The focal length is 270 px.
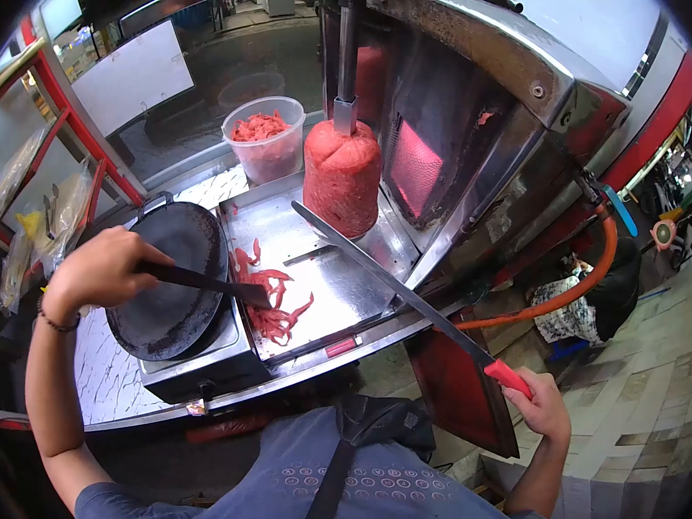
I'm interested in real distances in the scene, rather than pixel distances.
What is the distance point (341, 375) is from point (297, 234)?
40.67 inches

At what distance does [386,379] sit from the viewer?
1.429 m

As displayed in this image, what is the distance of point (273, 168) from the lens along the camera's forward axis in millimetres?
648

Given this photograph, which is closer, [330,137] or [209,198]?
[330,137]

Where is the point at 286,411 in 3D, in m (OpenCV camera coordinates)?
(-0.287, 0.729, 1.105)

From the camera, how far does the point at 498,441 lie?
0.503m

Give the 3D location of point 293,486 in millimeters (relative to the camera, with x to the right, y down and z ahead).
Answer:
(-58, 248, 208)

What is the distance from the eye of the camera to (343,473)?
246 millimetres

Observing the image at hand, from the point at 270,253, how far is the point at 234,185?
0.283 metres

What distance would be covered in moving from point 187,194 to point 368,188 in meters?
0.638

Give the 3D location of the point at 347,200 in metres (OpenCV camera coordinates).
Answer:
(0.002, -0.083, 0.366)

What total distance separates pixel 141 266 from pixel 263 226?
358 mm

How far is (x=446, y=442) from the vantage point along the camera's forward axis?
1.243 m

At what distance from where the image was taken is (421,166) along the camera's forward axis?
412mm

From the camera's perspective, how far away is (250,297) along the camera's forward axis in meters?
0.498

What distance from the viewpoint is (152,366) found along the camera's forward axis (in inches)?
15.83

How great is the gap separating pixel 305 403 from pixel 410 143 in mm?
1251

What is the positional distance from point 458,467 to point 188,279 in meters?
1.805

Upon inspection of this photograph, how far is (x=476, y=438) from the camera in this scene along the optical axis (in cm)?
62.9
